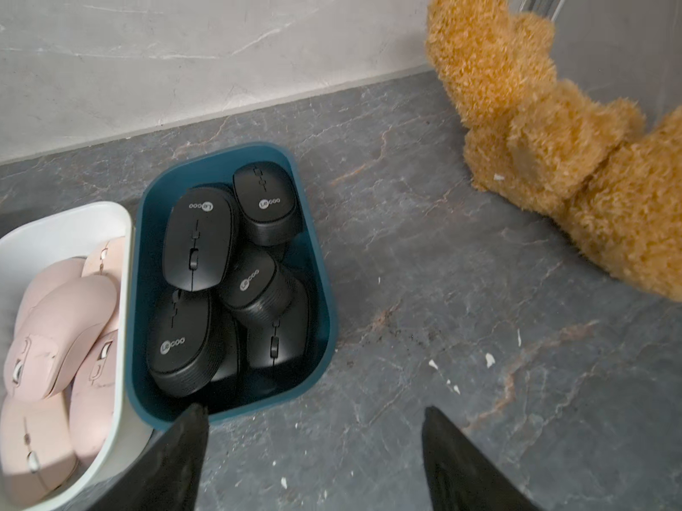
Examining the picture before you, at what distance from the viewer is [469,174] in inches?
14.03

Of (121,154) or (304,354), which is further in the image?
(121,154)

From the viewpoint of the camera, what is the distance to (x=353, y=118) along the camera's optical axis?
0.410m

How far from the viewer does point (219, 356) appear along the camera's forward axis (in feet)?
0.747

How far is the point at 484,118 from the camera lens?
0.283 m

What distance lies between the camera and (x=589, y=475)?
8.97 inches

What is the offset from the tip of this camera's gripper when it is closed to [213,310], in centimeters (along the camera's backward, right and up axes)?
(-13.9, -10.0, 0.7)

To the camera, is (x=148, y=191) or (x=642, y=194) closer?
(x=642, y=194)

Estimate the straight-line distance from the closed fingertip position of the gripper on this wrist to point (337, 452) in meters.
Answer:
0.170

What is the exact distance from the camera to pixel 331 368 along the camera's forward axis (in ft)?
0.859

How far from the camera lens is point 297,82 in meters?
0.442

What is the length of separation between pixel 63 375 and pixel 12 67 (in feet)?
1.339

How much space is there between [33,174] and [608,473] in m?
0.731

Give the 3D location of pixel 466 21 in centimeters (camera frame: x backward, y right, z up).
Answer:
(-25.2, 10.4, 18.4)

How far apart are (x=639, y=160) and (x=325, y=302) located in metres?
0.247

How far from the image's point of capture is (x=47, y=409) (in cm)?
22.7

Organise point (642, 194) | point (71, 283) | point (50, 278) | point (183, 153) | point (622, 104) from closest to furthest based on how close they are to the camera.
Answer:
point (642, 194), point (71, 283), point (50, 278), point (622, 104), point (183, 153)

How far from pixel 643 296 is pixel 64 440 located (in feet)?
1.702

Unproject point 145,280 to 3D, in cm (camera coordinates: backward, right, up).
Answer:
(-24.5, -17.8, -2.1)

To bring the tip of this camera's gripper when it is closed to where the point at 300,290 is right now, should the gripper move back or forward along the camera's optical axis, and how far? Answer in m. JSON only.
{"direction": "forward", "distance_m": 0.167}

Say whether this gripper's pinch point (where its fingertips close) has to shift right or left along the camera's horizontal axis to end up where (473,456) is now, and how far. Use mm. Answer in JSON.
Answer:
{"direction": "right", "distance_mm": 40}

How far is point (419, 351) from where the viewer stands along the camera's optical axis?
0.267 metres

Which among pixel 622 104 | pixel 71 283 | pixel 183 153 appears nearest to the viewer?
pixel 71 283

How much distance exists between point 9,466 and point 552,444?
1.419 feet

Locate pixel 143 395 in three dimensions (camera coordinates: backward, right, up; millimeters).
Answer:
(-199, -146, -96)

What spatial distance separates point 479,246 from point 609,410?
155 mm

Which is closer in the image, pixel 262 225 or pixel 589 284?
pixel 262 225
